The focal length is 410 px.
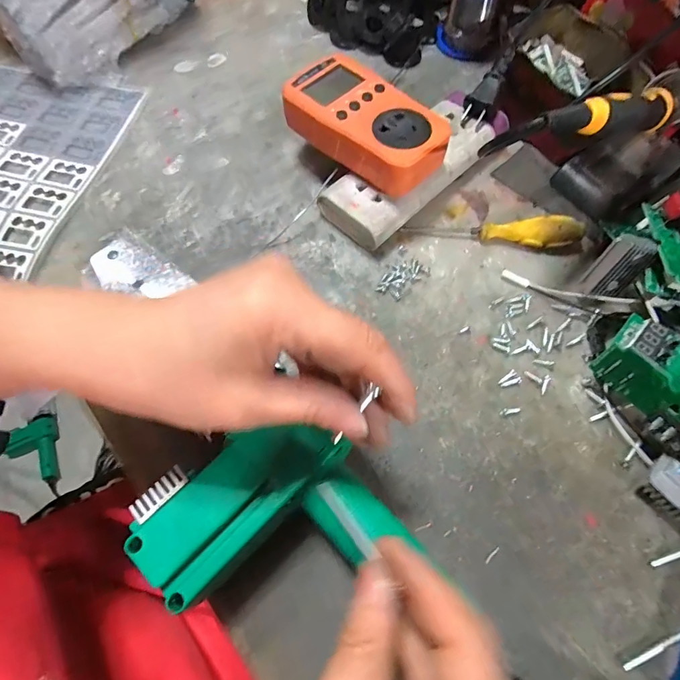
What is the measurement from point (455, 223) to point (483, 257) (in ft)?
0.123

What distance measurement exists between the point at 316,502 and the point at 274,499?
2.1 centimetres

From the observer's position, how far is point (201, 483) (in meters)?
0.210

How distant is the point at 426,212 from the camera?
0.341 m

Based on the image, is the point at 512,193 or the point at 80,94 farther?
the point at 80,94

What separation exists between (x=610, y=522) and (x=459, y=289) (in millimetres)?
180

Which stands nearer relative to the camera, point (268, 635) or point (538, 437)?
point (268, 635)

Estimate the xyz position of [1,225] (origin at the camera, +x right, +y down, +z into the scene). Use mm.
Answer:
(-272, -92, 330)

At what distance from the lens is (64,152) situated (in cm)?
36.2

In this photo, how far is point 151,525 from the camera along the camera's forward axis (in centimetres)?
20.3

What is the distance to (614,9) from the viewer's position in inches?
13.31

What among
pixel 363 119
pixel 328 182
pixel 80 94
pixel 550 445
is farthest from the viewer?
pixel 80 94

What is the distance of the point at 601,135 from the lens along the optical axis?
0.358 meters

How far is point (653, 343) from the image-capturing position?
26.6 centimetres

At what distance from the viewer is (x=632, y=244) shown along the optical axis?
0.898 ft

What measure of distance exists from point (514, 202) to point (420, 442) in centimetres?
22.4

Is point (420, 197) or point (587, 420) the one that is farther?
point (420, 197)

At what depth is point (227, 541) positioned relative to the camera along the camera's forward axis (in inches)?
7.88

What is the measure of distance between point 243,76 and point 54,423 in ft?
3.242

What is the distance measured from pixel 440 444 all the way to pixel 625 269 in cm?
18.0

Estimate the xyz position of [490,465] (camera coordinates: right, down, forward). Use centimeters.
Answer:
(9.7, 8.1, 26.4)

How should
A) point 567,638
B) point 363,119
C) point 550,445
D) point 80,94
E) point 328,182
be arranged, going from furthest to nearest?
point 80,94, point 328,182, point 363,119, point 550,445, point 567,638

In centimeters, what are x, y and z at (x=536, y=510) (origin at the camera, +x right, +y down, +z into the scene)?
(12.2, 10.5, 25.4)
